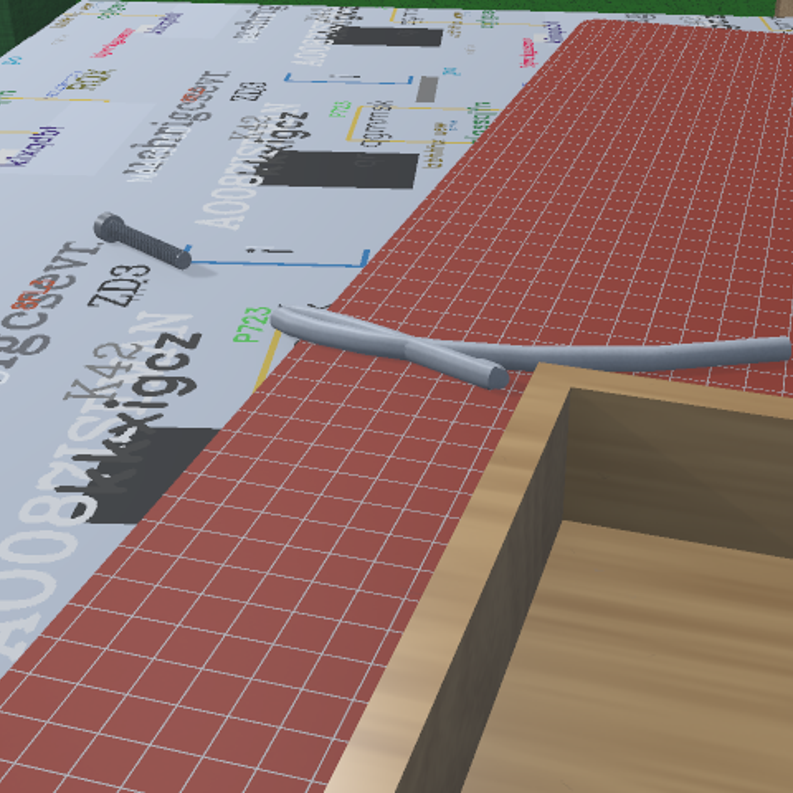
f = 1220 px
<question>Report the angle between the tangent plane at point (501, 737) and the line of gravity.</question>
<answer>Roughly 90 degrees</answer>
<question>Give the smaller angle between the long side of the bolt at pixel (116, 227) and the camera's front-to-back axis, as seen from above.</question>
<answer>Roughly 45 degrees</answer>
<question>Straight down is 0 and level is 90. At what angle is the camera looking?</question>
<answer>Roughly 60 degrees</answer>
